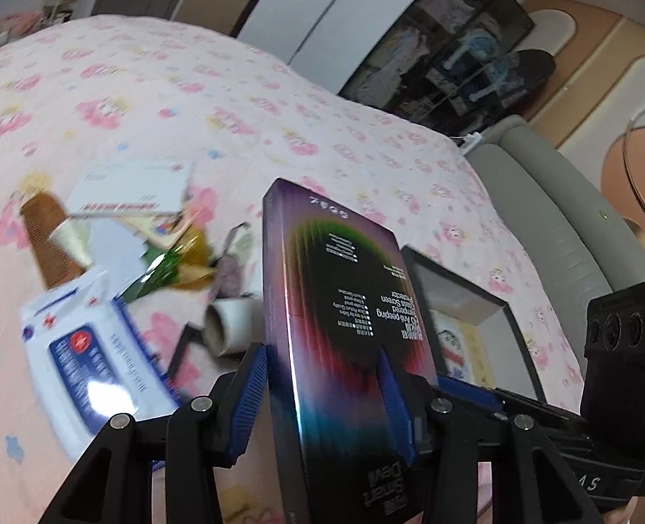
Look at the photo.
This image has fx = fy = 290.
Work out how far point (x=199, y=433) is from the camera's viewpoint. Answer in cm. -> 6.1 cm
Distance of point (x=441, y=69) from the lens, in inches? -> 59.4 in
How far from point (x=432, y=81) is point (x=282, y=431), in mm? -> 2117 mm
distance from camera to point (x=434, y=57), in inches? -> 57.1 in
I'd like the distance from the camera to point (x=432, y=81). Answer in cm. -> 157.6 cm
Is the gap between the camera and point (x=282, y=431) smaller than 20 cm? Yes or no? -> yes
